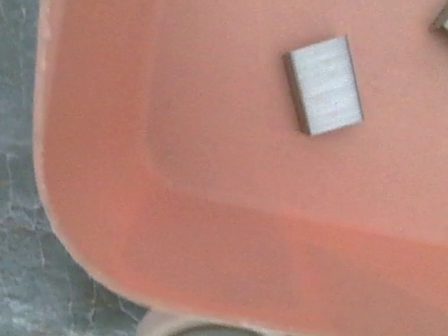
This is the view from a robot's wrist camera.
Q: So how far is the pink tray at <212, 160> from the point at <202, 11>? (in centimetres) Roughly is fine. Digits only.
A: 3
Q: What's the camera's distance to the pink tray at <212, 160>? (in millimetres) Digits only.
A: 101
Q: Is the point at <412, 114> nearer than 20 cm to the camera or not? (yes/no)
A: Yes
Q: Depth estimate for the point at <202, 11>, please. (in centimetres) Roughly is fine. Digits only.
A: 9
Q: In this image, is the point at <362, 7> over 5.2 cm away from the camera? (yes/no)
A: Yes
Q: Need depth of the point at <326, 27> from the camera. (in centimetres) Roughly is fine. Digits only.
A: 10
